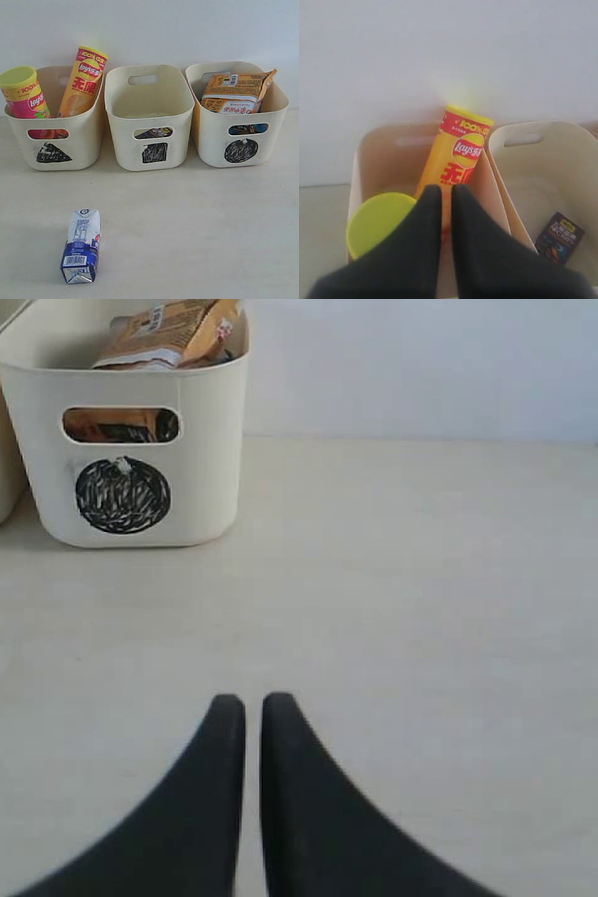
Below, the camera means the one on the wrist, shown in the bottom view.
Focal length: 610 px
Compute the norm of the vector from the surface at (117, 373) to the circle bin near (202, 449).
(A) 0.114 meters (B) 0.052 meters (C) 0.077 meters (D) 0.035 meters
C
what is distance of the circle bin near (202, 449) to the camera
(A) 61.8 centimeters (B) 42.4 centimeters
B
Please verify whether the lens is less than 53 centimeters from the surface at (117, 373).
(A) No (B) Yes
B
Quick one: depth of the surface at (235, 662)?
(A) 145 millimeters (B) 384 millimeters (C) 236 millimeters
B
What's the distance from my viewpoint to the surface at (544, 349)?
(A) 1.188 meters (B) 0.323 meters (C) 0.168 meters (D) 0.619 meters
D
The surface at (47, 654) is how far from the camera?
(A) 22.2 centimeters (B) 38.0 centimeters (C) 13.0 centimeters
B
